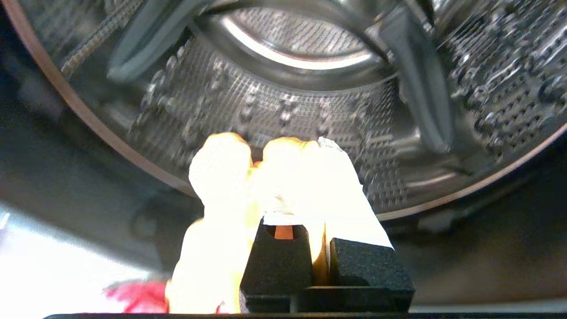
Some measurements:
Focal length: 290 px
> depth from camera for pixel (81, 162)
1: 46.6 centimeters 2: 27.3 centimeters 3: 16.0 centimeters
2
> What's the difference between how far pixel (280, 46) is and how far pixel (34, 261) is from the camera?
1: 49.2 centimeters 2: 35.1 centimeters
2
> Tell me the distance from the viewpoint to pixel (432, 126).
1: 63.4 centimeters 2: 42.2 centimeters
2
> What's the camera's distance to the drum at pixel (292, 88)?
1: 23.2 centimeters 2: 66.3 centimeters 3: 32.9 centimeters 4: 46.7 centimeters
2
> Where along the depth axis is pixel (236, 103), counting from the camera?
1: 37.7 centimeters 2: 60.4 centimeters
2
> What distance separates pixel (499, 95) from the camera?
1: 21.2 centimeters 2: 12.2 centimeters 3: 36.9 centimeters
3
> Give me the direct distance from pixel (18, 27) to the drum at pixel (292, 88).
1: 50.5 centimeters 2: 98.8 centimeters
1
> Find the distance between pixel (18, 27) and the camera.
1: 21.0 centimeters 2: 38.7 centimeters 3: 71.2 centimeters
1
